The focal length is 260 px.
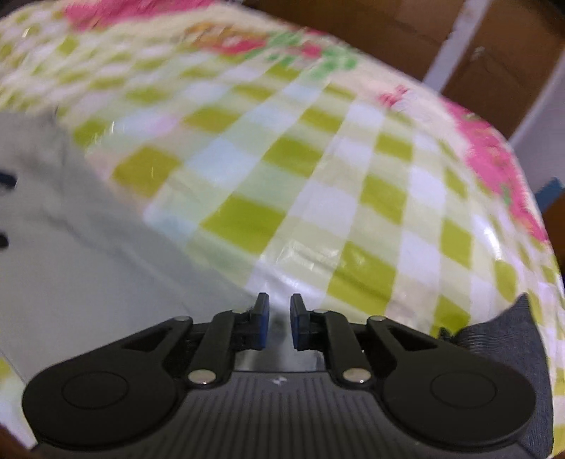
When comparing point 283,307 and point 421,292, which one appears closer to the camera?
point 283,307

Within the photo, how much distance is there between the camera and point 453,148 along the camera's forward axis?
1.532ft

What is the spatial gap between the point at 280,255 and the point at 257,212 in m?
0.047

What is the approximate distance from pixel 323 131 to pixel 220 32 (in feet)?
1.853

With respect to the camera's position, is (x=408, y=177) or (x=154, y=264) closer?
(x=154, y=264)

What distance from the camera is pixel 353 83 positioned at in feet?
1.654

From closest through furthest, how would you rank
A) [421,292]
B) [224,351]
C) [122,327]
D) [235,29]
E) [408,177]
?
1. [224,351]
2. [122,327]
3. [421,292]
4. [408,177]
5. [235,29]

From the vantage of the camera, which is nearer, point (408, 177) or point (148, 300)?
point (148, 300)

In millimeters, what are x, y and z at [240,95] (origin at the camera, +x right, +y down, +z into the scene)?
(-56, -214, 354)

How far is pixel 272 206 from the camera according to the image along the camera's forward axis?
0.244 meters

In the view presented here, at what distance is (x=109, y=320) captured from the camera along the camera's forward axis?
0.503 ft

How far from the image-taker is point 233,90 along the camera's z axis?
36.0 centimetres

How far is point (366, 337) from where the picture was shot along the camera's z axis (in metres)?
0.083

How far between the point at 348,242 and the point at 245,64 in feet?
1.363

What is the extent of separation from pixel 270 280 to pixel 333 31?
226.5 centimetres

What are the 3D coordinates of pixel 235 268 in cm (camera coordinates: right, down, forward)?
(-3.3, 2.3, 20.0)

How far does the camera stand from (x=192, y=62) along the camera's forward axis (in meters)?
0.406

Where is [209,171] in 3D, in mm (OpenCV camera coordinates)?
(-68, -66, 252)

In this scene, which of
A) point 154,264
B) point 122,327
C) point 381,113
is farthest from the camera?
point 381,113

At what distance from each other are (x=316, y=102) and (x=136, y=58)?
1.250ft

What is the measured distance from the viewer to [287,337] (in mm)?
180

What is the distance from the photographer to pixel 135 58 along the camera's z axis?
390mm

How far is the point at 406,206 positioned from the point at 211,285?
23.5 centimetres
